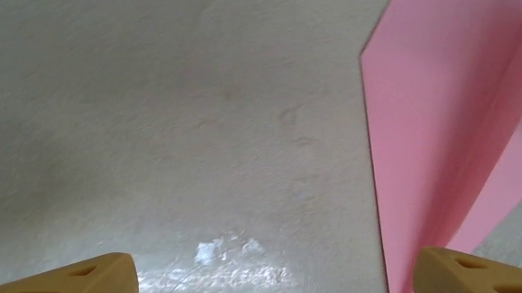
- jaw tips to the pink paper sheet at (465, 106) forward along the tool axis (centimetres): 11.4
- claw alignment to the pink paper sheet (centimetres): right 10.8, then up 0.1
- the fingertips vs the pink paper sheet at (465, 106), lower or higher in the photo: lower
